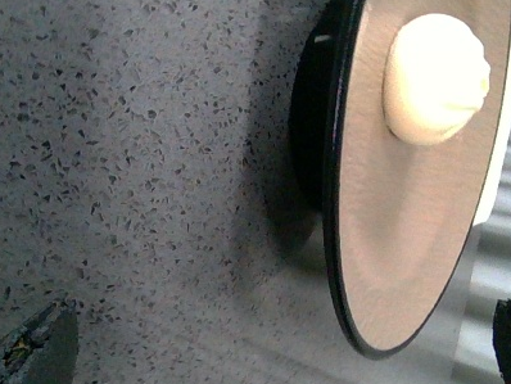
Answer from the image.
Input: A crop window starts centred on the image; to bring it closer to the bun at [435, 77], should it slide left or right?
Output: right
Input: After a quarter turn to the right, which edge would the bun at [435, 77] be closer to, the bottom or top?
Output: bottom
